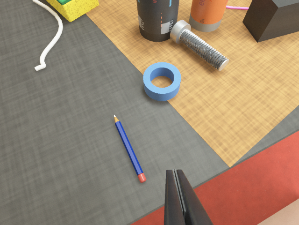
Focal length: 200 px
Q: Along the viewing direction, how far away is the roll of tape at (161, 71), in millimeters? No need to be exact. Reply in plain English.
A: The camera sees the roll of tape at a depth of 278 mm.
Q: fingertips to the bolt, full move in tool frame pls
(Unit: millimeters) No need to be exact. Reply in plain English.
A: From the current fingertip position, the bolt is reached by moving 54 mm to the right, 84 mm up and 174 mm forward.
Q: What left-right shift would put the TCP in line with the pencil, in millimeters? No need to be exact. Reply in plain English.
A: The lateral offset of the pencil from the gripper fingertips is 38 mm to the left.
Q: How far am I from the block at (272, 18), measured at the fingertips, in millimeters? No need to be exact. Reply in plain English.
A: From the fingertips, the distance to the block at (272, 18) comes to 257 mm.
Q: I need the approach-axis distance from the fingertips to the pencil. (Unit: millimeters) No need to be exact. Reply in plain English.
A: Moving straight along its axis, the tool tip reaches the level of the pencil after 86 mm.
